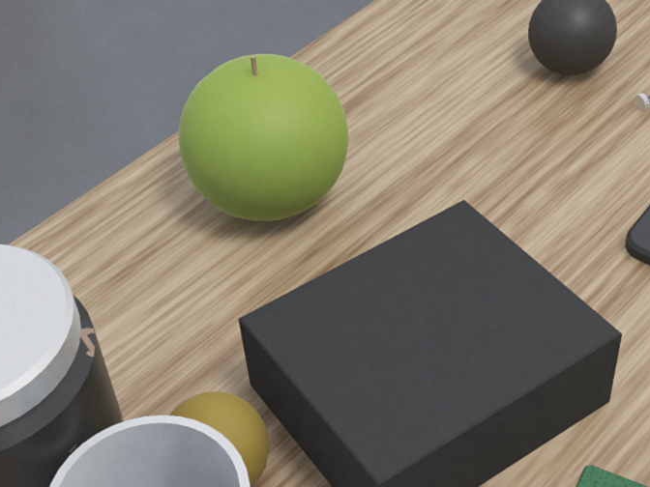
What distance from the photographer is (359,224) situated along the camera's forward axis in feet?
1.798

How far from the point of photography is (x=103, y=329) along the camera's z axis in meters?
0.510

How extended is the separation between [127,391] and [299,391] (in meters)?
0.098

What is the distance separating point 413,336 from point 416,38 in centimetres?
27.3

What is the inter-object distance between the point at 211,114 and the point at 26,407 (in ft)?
0.652

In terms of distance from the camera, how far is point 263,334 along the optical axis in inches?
17.40

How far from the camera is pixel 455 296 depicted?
450mm

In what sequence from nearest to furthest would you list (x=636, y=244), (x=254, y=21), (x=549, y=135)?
(x=636, y=244) < (x=549, y=135) < (x=254, y=21)

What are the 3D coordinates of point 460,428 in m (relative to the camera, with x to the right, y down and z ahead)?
(0.049, 0.067, 0.404)

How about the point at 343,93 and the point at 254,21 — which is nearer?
the point at 343,93

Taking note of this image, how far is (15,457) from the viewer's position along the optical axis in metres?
0.353

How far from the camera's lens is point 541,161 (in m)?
0.572

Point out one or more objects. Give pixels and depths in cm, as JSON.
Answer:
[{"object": "box", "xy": [429, 358], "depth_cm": 42.8}, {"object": "bolt", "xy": [645, 100], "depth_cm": 58.9}, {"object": "ball", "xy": [572, 35], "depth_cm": 58.8}]

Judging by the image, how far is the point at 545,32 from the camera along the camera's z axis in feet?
1.953

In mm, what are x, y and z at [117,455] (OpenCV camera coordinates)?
(-71, 72, 380)

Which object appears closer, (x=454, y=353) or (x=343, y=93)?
(x=454, y=353)

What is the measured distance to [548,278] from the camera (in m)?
0.453
